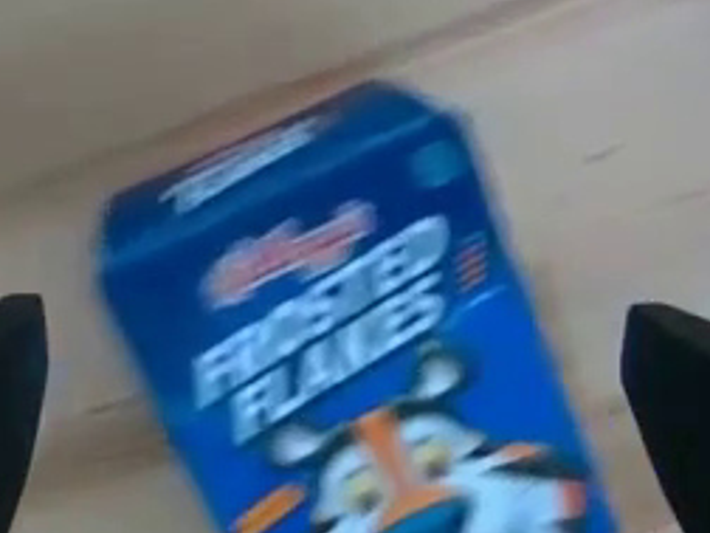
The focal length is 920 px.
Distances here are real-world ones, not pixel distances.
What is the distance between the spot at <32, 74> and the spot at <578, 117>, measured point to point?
roughly 0.123 meters

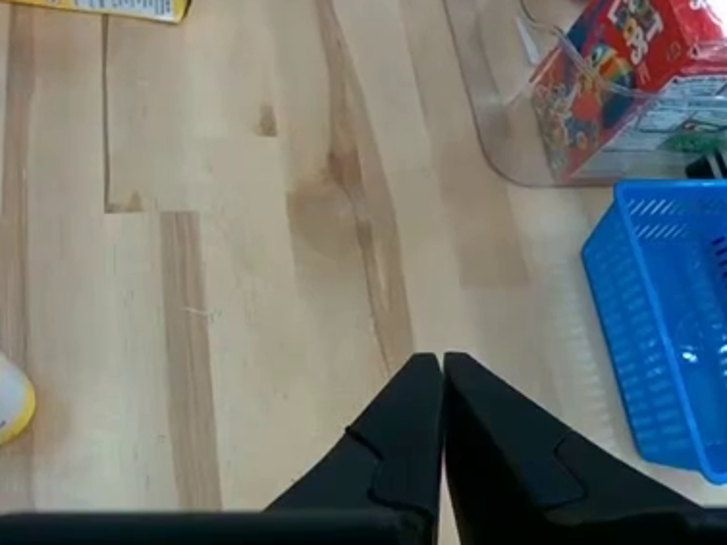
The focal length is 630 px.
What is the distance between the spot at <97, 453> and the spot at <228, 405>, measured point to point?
roughly 0.057 meters

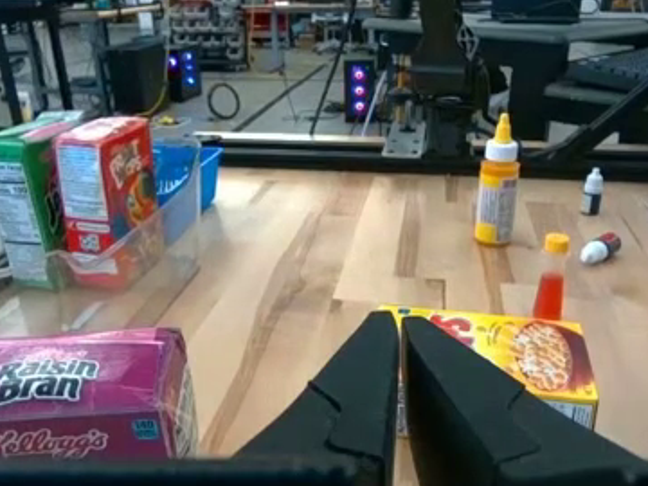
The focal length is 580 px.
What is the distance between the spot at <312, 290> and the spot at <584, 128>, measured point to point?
roughly 0.440 meters

